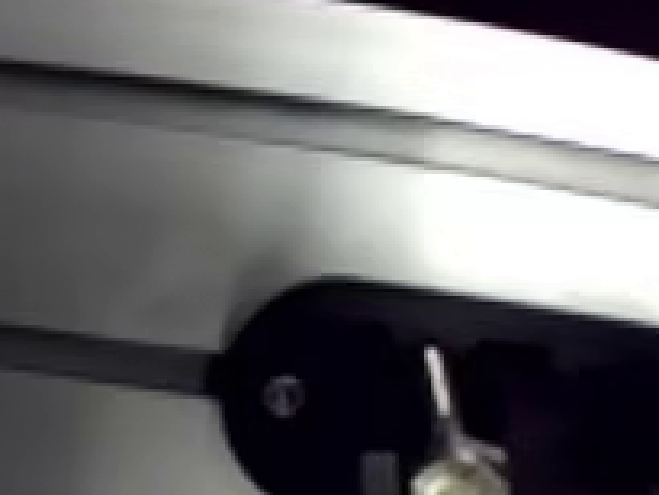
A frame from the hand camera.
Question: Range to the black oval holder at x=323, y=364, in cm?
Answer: It's about 22.4 cm away.

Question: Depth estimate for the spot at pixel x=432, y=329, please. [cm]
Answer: About 22.8 cm.

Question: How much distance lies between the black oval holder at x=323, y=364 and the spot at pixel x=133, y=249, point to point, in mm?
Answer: Approximately 42 mm.

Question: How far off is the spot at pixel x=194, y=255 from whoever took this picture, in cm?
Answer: It's roughly 23.3 cm from the lens.

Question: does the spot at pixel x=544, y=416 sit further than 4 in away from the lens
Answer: Yes.

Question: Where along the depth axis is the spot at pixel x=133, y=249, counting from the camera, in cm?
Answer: That's 23.2 cm.

